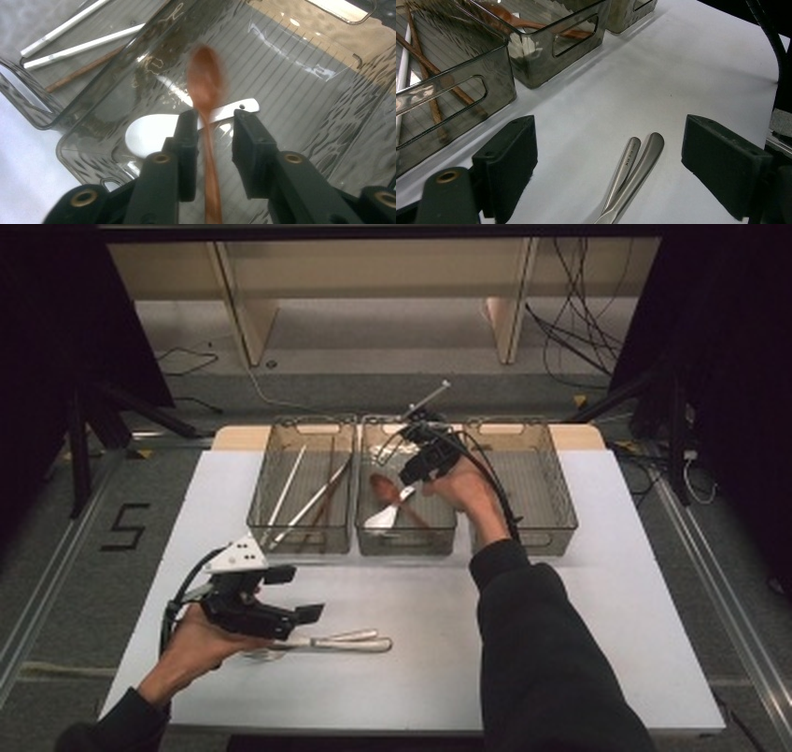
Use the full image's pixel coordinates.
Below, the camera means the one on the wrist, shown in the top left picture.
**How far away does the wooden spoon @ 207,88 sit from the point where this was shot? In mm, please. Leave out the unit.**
208

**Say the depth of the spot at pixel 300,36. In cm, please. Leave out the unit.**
23.2

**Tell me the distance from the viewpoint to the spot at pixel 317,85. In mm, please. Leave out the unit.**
217

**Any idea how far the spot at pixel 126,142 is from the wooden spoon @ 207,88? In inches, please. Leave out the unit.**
3.7

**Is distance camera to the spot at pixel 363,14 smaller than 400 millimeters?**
yes

